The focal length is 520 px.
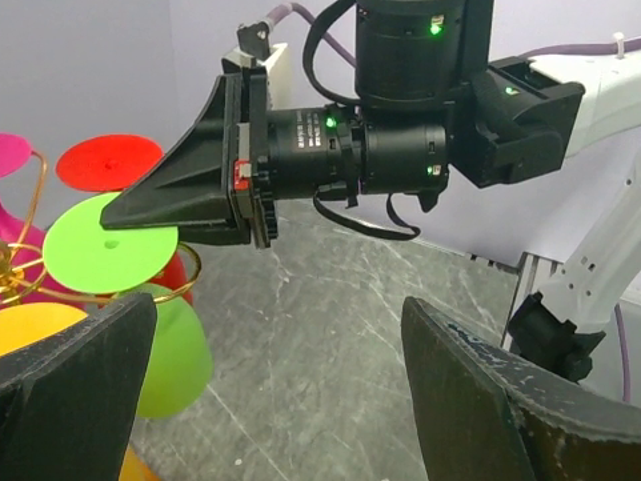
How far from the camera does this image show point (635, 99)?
1.183 ft

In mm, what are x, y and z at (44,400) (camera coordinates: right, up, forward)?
(-46, -27, 85)

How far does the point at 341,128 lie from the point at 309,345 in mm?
441

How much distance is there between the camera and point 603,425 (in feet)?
0.22

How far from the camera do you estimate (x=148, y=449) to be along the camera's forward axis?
1.833ft

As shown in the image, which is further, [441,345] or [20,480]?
[441,345]

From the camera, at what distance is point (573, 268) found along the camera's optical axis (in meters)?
0.54

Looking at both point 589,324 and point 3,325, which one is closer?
point 3,325

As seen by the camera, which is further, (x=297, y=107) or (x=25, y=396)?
(x=297, y=107)

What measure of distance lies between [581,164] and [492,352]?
29.96 inches

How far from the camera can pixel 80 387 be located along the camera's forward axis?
0.10 m

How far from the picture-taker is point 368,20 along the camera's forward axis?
268mm

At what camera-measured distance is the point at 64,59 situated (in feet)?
2.53

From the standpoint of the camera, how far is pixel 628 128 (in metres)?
0.38

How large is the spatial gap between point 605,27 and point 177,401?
67.1 centimetres

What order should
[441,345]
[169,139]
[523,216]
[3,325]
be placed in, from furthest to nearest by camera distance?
[169,139]
[523,216]
[3,325]
[441,345]

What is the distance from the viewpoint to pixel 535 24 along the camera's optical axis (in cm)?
70.1

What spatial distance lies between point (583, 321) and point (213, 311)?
46.0 centimetres

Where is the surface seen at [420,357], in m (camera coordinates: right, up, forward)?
(0.025, -0.029, 0.130)

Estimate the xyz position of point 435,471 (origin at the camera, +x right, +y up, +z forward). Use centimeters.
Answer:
(2.6, -5.2, 11.7)

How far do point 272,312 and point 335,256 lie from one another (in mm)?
162

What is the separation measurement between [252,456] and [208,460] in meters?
0.05

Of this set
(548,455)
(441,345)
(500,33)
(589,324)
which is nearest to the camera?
(548,455)
